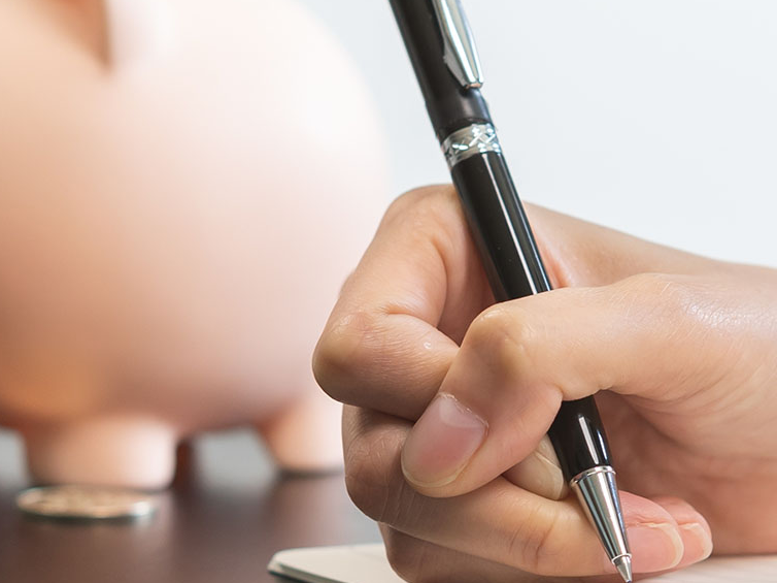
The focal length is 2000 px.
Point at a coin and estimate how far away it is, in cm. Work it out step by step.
Location: (86, 503)
Opposite edges: (15, 499), (155, 507)
Span in pixels = √((155 - 15)² + (507 - 499)²) = 140 px
Physical span ≈ 3.2 cm
Distance = focal length · physical span / span in pixels = 2000 · 3.2 / 140 = 45.7 cm
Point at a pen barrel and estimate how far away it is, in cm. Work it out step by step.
Location: (518, 282)
Opposite edges: (472, 155), (589, 464)
Span in pixels = √((589 - 472)² + (464 - 155)²) = 330 px
Physical span ≈ 5.5 cm
Distance = focal length · physical span / span in pixels = 2000 · 5.5 / 330 = 33.3 cm
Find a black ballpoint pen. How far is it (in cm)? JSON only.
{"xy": [478, 161], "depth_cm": 33.7}
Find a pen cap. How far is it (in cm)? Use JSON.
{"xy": [423, 0], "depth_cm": 34.2}
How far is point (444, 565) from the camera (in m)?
0.334
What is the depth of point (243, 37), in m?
0.506
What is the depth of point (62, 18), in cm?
49.5
